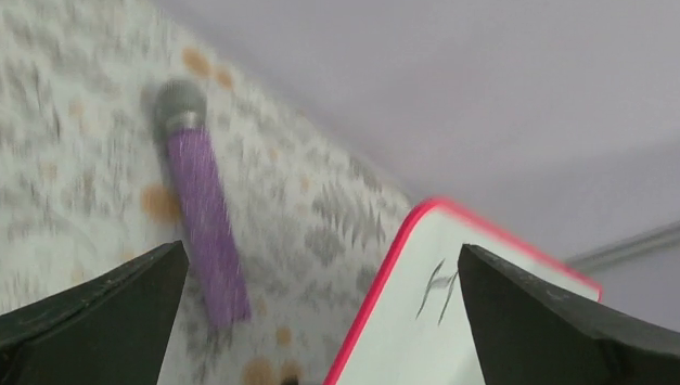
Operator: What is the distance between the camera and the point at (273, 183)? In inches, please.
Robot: 22 inches
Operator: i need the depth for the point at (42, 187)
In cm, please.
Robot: 34 centimetres
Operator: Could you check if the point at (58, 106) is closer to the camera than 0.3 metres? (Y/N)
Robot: N
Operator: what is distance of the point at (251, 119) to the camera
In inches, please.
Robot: 23 inches
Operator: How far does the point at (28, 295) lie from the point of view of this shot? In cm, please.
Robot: 31 centimetres
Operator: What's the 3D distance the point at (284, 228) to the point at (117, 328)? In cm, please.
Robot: 43 centimetres
